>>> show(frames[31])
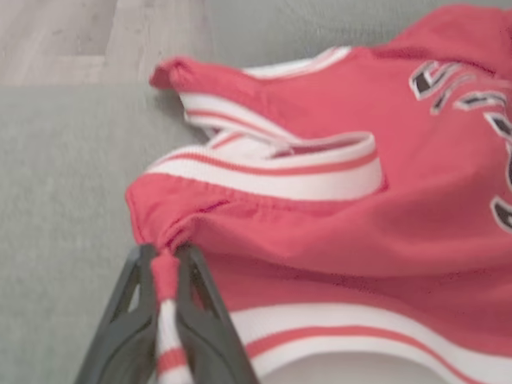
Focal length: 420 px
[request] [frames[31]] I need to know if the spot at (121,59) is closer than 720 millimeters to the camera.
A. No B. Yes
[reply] A. No
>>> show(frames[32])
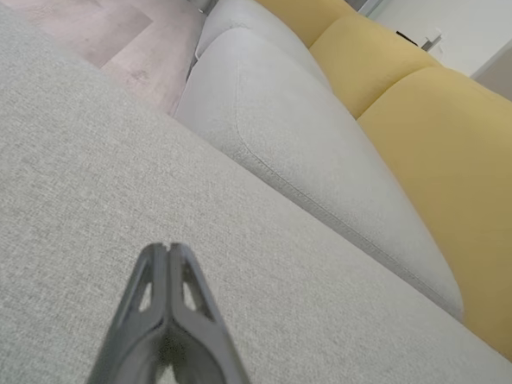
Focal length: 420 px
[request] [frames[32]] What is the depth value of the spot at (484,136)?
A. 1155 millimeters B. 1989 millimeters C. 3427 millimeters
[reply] A. 1155 millimeters
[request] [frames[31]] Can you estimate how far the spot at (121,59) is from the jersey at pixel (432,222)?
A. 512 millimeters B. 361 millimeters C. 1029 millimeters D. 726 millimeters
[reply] C. 1029 millimeters
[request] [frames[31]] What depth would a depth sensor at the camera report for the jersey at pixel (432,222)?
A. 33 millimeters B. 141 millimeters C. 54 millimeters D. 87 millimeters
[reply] B. 141 millimeters
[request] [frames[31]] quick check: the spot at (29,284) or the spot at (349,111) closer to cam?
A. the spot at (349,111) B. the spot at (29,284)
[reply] B. the spot at (29,284)
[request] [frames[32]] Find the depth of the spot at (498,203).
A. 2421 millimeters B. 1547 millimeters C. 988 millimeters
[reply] C. 988 millimeters
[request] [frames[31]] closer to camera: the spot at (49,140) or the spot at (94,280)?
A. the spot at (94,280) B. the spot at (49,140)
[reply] A. the spot at (94,280)
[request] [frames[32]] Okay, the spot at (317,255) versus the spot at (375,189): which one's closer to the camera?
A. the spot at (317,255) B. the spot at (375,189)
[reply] A. the spot at (317,255)
